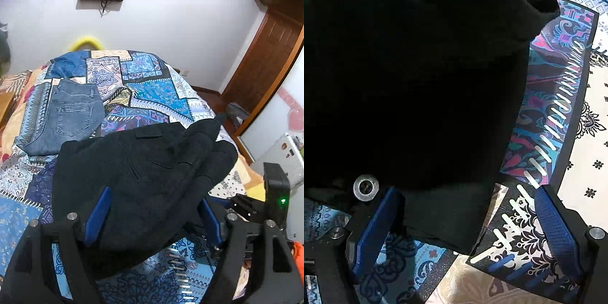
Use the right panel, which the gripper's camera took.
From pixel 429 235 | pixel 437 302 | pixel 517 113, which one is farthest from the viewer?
pixel 517 113

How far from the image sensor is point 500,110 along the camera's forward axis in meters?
0.144

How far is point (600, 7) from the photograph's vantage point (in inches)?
8.37

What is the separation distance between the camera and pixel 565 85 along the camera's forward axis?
0.170m

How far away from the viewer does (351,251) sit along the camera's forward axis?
0.222 ft

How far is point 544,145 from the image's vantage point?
0.447ft

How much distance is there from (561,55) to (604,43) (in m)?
0.079

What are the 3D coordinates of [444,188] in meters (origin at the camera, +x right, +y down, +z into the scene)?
(-0.007, 0.021, 0.124)

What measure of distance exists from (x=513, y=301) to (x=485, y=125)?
103 mm

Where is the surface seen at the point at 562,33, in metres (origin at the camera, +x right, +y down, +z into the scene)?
(0.129, -0.142, 0.220)

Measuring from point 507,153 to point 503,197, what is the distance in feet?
0.099

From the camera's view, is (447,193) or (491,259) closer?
(491,259)

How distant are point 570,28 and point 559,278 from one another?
0.874 feet

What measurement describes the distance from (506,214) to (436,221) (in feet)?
0.123

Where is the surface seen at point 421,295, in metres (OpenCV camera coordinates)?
(-0.018, 0.072, 0.094)

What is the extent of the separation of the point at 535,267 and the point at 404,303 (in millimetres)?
67

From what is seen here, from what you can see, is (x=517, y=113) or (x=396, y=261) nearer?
(x=396, y=261)

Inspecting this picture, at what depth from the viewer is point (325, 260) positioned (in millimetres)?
60

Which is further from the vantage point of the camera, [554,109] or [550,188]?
[554,109]

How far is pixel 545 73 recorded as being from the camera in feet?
0.603

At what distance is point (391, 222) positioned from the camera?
0.102 metres

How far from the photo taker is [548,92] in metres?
0.166

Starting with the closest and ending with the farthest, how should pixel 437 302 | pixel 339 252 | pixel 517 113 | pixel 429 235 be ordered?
pixel 339 252
pixel 437 302
pixel 429 235
pixel 517 113
